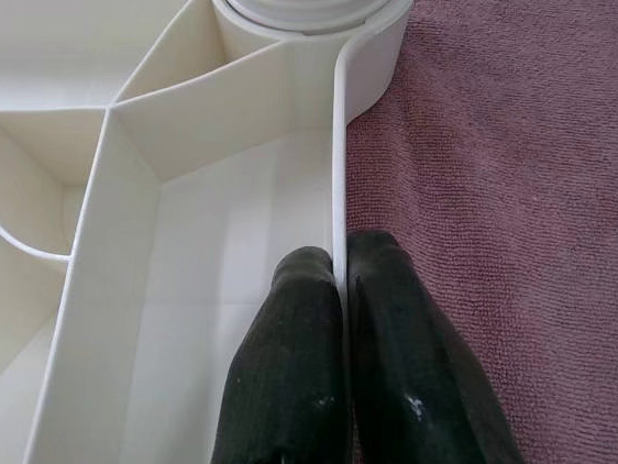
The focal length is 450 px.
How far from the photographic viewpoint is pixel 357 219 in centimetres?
15.2

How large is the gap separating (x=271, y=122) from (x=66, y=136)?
0.071 m

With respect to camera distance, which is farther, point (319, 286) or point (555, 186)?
point (555, 186)

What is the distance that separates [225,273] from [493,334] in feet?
0.280

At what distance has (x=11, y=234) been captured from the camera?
13.7 centimetres

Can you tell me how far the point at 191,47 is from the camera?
15.8 cm

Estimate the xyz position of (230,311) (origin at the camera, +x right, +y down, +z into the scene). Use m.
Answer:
(-0.025, 0.025, 0.141)

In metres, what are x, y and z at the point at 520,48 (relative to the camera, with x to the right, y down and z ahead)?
(0.085, -0.073, 0.178)

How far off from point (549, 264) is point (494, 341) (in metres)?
0.032

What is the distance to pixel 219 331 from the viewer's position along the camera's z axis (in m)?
0.138

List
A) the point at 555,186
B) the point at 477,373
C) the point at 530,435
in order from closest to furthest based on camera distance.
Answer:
1. the point at 477,373
2. the point at 530,435
3. the point at 555,186

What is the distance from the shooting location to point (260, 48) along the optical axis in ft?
0.471

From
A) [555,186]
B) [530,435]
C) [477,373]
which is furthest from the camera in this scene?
[555,186]

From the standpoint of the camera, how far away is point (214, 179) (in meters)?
0.164

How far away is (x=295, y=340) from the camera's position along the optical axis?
0.203 feet

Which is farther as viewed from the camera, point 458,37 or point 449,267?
point 458,37

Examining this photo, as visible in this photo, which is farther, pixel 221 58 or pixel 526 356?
pixel 221 58

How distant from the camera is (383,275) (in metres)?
0.073

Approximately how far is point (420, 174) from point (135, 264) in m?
0.103

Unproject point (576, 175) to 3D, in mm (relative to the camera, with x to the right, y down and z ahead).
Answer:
(92, -19, 153)

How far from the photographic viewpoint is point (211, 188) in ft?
0.535

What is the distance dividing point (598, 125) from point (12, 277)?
0.207 m

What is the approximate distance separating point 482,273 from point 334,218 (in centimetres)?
6.7
